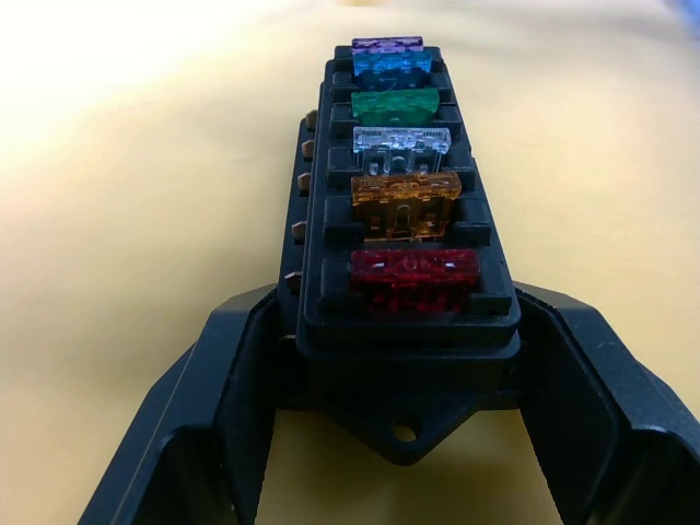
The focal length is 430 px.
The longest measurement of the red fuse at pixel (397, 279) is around 2.0 cm.
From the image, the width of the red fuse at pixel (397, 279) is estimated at 1.0 cm.
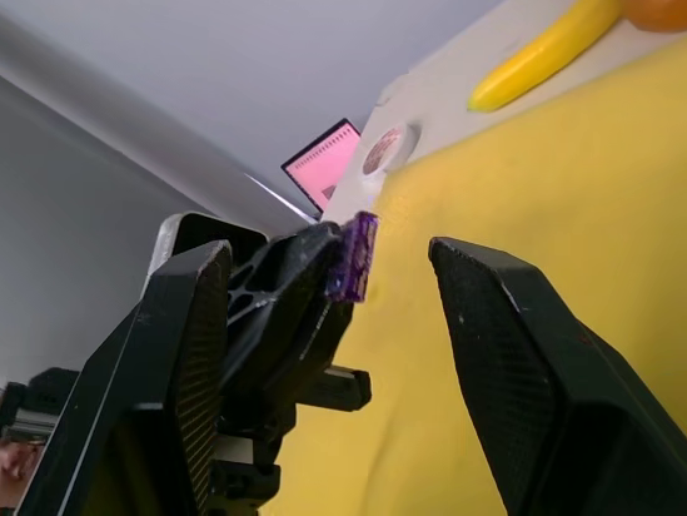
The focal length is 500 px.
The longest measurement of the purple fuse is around 2.1 cm.
